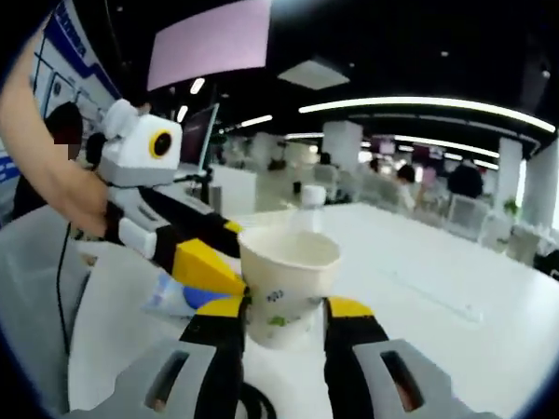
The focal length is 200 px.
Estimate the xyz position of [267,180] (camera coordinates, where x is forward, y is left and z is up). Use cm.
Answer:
(522.2, 30.9, 78.3)

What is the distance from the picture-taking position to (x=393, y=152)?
2892 mm

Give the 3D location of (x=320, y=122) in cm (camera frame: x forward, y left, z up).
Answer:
(493.5, -112.4, 238.0)

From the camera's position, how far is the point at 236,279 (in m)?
0.113

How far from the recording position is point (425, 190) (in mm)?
2546

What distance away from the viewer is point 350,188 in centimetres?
310.9

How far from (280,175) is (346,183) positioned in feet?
7.326

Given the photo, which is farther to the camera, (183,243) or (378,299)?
(378,299)

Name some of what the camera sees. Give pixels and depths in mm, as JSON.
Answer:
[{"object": "cup", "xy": [307, 200], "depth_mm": 258}]

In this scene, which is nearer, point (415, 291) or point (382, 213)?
point (415, 291)

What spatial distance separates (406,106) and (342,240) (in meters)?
5.063

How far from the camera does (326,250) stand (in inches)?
5.22

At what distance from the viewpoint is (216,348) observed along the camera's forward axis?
0.054 metres

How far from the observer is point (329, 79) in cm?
278.1

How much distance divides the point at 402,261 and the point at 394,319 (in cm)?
23.4

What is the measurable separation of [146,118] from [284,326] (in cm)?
18.9

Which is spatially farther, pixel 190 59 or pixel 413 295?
pixel 190 59

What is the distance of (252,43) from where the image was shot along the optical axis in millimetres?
484
